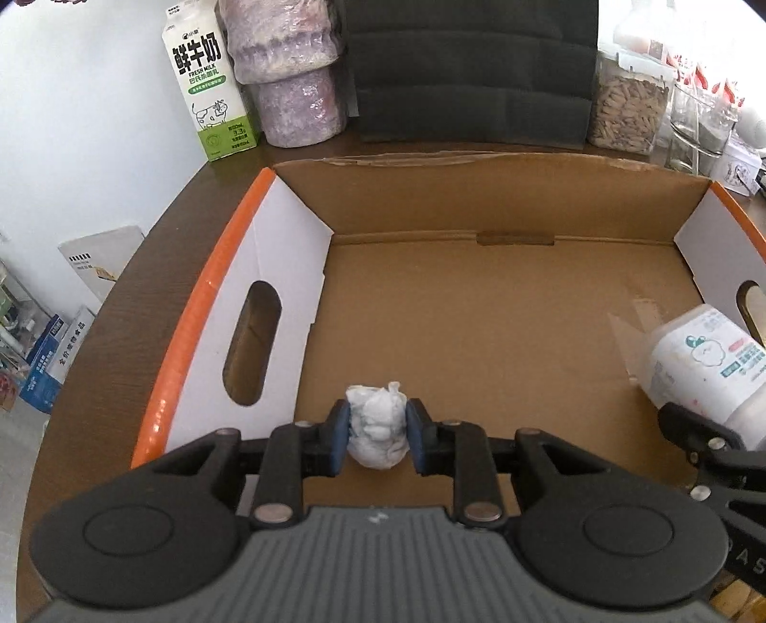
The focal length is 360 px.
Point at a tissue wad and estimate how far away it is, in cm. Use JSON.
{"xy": [378, 431], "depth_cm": 13.5}
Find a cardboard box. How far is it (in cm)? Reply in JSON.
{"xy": [478, 307], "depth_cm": 20.9}
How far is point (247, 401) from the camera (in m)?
0.154
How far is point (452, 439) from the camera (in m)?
0.100
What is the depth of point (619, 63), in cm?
23.2
